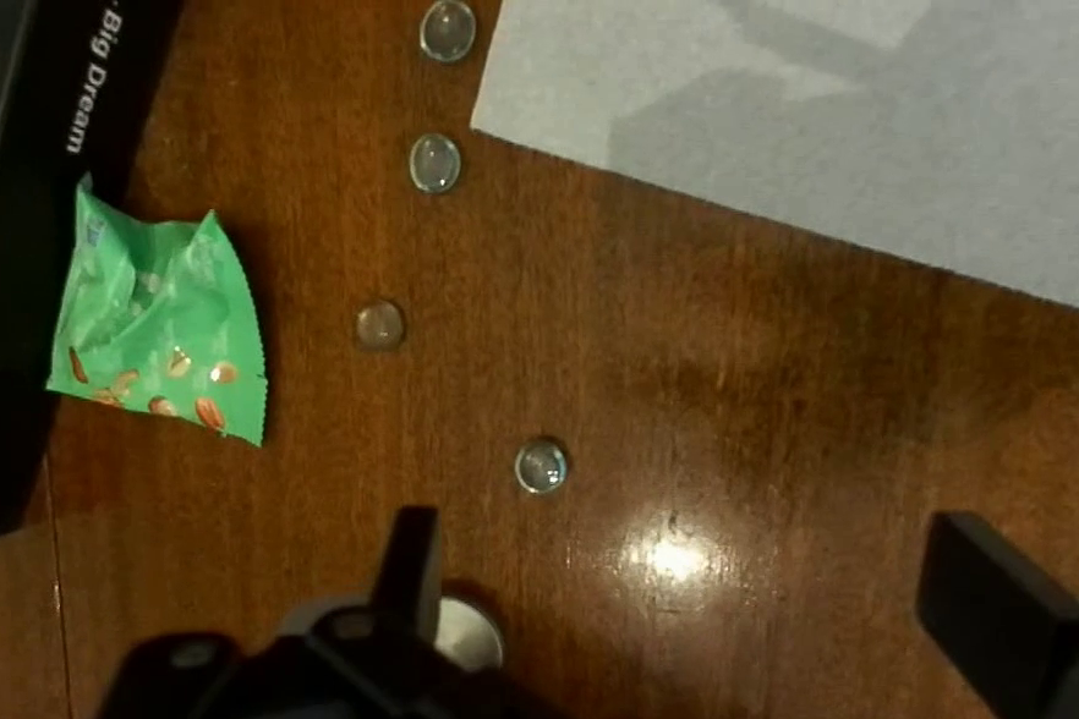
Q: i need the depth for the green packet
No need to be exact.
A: Approx. 325 mm
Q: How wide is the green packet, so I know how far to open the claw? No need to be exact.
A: Approx. 77 mm
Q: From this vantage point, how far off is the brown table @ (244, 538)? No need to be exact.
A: Approx. 361 mm
